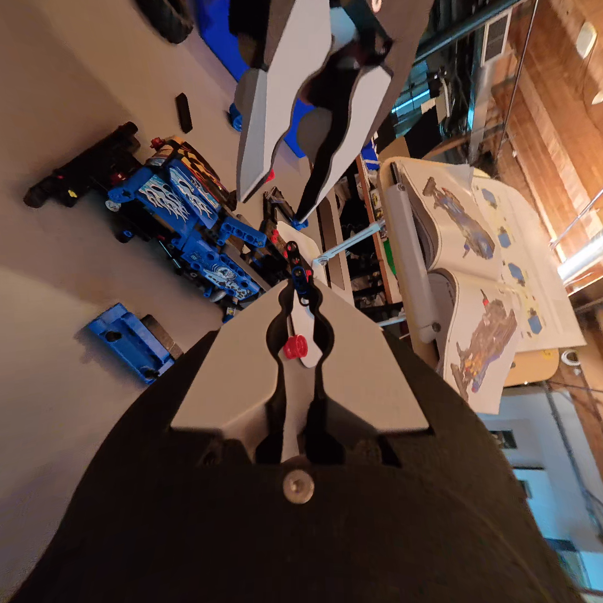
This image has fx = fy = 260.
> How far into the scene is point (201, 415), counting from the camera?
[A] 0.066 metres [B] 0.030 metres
[A]
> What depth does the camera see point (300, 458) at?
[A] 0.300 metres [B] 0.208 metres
[A]
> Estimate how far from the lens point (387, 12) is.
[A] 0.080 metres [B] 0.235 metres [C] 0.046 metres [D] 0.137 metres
[D]
